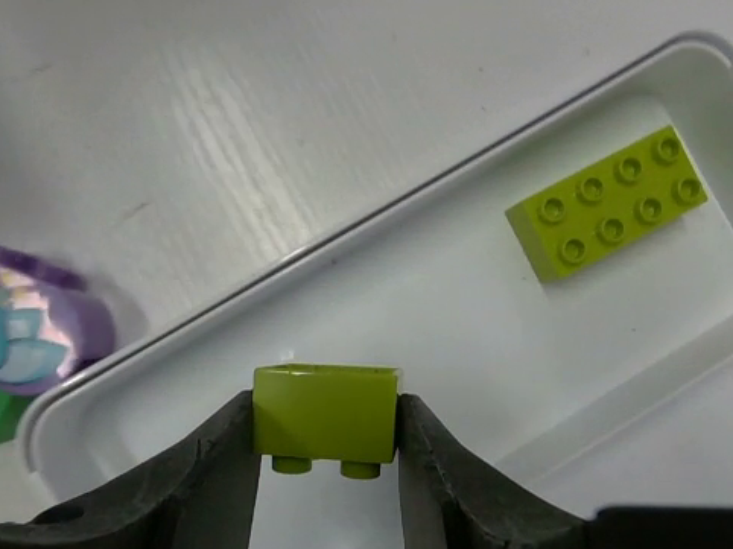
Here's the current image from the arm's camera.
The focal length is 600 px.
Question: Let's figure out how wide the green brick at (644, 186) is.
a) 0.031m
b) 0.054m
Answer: a

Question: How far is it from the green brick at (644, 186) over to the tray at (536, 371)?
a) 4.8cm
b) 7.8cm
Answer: b

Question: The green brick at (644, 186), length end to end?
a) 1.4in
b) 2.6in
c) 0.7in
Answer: b

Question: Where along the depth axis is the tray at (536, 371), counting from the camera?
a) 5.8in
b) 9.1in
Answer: b

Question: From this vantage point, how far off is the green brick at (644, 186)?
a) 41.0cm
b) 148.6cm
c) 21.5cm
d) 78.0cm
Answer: c

